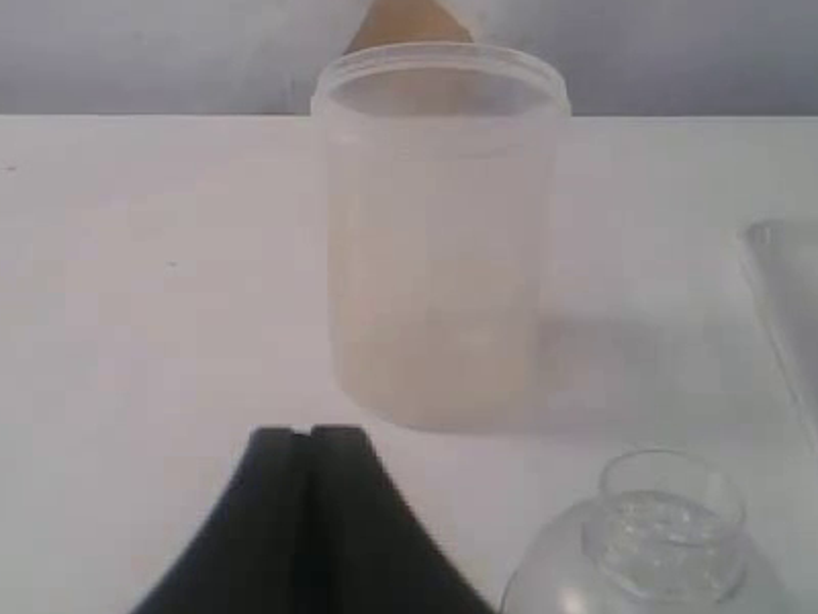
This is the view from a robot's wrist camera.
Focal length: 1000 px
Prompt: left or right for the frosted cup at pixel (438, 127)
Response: Right.

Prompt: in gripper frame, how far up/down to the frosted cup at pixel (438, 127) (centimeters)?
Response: Down: 2.3 cm.

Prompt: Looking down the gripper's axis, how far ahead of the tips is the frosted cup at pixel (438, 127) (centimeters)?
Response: Roughly 23.7 cm.

